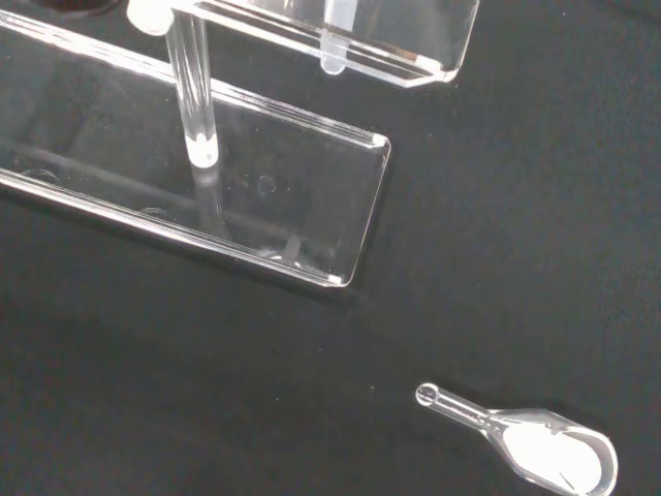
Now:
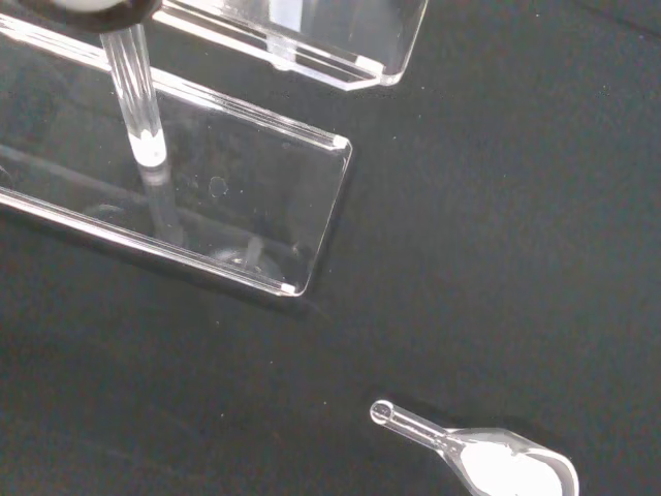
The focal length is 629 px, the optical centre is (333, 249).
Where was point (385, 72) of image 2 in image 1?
[443, 69]
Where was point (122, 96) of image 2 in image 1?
[182, 102]
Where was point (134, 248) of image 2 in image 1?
[192, 245]
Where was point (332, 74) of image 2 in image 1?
[390, 72]
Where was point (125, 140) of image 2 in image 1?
[180, 144]
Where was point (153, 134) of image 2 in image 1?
[208, 137]
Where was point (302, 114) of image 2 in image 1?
[340, 115]
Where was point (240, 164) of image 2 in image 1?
[285, 164]
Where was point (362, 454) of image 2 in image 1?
[409, 434]
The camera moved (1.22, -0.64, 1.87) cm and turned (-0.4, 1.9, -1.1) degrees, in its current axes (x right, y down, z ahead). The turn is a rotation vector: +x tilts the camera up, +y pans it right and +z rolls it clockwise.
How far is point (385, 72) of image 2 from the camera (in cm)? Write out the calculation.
Match in image 1: (443, 69)
Lens distortion: small
With the camera's turn undone = (443, 69) rotated by (0.4, -1.9, 1.1) degrees = (425, 67)
Disparity in x = 425 − 385 = 40 px
Pixels from centre = 425 − 333 = 92 px
Depth = (focal length × move right − pixels from centre × move ahead) / disparity = (629 × 1.22 − 92 × 1.87) / 40 = (767.38 − 172.04) / 40 = 595.34 / 40 = 14.9 cm
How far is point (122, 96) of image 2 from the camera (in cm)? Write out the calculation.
Match in image 1: (182, 102)
Lens distortion: small
With the camera's turn undone = (182, 102) rotated by (0.4, -1.9, 1.1) degrees = (162, 93)
Disparity in x = 162 − 122 = 40 px
Pixels from centre = 162 − 333 = -171 px
Depth = (focal length × move right − pixels from centre × move ahead) / disparity = (629 × 1.22 − (-171) × 1.87) / 40 = (767.38 − (-319.77)) / 40 = 1087.15 / 40 = 27.2 cm
